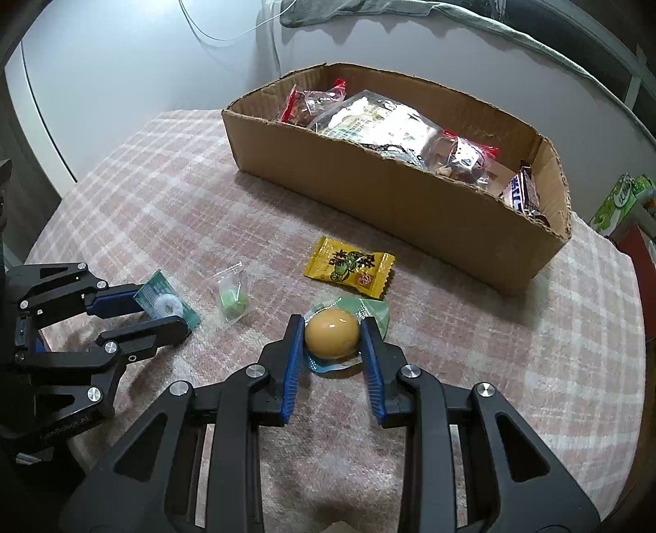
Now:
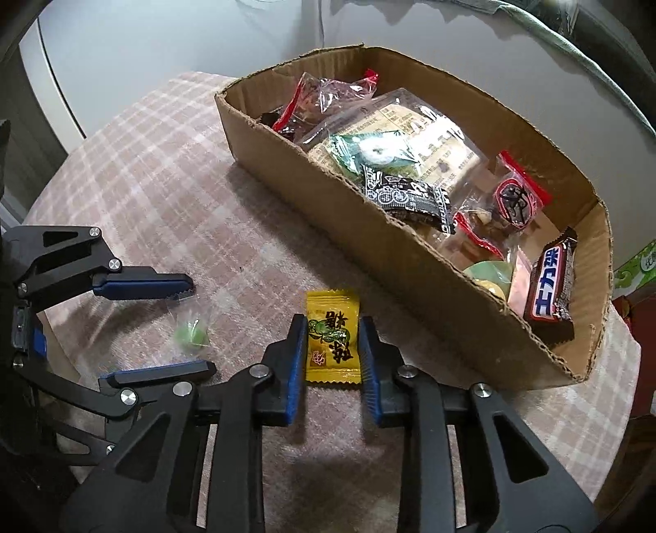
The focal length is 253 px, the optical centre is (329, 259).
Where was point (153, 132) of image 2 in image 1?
[150, 162]
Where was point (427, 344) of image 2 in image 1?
[436, 267]
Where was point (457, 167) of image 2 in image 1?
[420, 136]
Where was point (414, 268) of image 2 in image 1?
[408, 191]
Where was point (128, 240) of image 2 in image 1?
[149, 247]
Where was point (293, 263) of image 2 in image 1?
[311, 230]
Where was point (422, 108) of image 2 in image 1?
[384, 101]
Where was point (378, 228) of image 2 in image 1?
[377, 169]
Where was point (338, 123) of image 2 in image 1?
[325, 119]
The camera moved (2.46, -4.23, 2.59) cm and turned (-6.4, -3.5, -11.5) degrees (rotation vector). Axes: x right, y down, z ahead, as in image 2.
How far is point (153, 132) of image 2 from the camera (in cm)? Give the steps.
In image 1: (150, 162)
Lens distortion: too large to triangulate
Estimated depth ≈ 21.3 cm
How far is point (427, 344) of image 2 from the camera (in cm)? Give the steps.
In image 1: (436, 267)
Lens distortion: too large to triangulate
Estimated depth ≈ 12.3 cm
